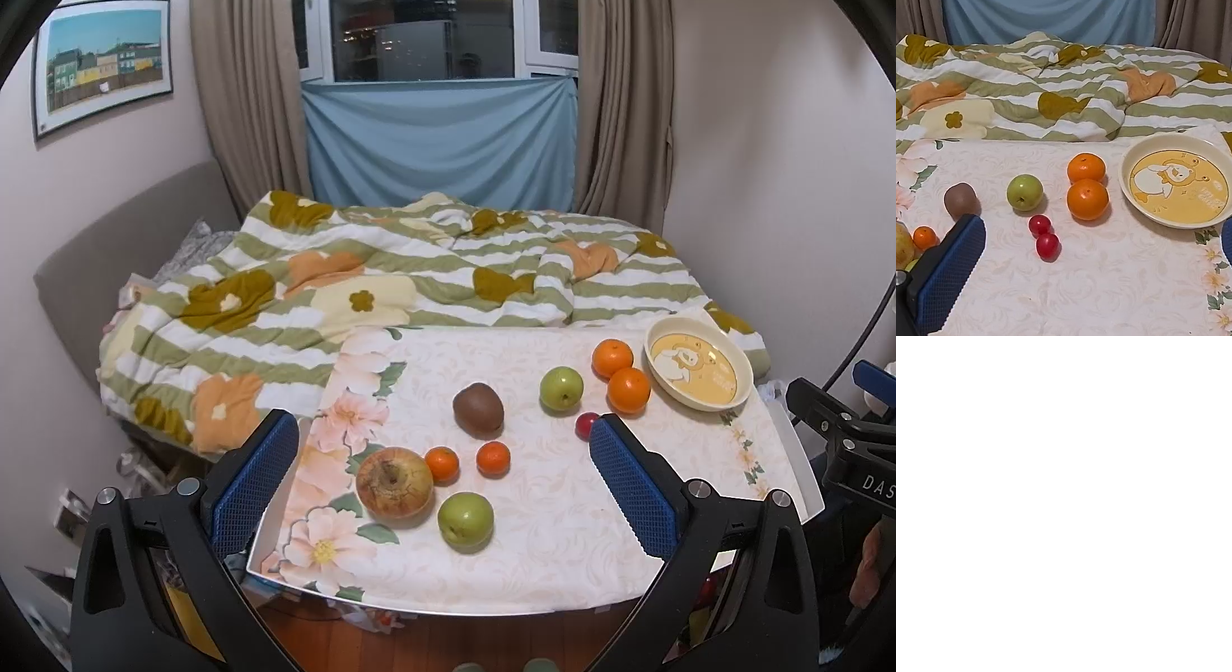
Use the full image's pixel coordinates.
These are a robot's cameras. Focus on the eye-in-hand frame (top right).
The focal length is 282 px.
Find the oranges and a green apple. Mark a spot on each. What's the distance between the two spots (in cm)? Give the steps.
Oranges: at (1086, 199), depth ≈ 36.9 cm
Green apple: at (1024, 191), depth ≈ 37.9 cm
Offset in the image plane ≈ 8.8 cm
Depth offset = 37.9 - 36.9 = 1.0 cm
Total distance = √(offset in the image plane² + depth offset²) = √(8.8² + 1.0²) = 8.9 cm
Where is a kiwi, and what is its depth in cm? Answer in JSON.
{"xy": [960, 199], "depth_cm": 36.9}
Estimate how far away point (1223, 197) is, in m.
0.411
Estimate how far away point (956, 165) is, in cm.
47.5
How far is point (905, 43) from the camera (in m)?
1.036
